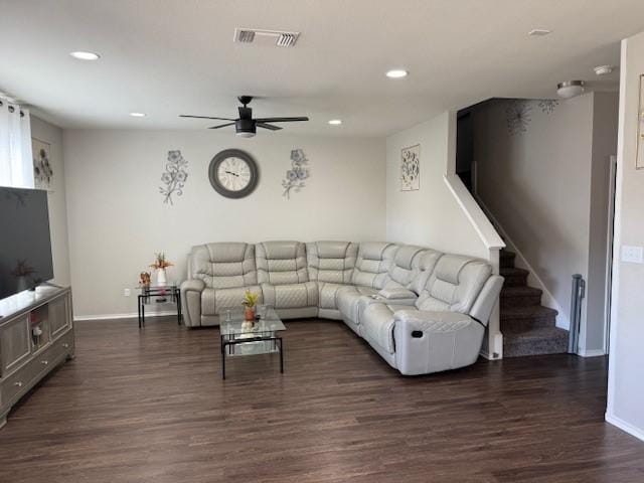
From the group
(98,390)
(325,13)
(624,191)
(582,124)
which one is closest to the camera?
(325,13)

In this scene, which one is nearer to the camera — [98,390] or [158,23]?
[158,23]

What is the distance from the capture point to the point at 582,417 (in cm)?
296

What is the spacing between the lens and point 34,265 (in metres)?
3.67

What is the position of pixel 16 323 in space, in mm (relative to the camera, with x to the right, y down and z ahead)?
(-2254, 605, 3150)

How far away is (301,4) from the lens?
2137 millimetres

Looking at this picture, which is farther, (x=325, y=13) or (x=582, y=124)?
(x=582, y=124)

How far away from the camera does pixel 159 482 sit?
2.29 metres

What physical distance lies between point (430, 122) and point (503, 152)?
1062mm

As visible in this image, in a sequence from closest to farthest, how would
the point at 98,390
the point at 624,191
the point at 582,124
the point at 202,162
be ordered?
the point at 624,191 < the point at 98,390 < the point at 582,124 < the point at 202,162

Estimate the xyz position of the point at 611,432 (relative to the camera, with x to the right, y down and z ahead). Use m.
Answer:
(1.87, 1.23, 2.76)

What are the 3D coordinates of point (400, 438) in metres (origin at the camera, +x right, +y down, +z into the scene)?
(0.50, 1.25, 2.70)

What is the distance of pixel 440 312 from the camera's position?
3721mm

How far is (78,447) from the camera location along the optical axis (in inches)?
104

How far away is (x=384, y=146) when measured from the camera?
6.53 metres

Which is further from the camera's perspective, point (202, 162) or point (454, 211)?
point (202, 162)

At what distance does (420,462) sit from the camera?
2453 millimetres

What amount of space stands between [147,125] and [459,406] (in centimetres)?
473

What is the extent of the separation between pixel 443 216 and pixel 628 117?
2273 mm

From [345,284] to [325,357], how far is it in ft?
5.94

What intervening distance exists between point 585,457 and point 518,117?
3.77 m

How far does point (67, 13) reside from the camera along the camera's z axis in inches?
88.0

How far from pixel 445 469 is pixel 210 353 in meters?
2.66
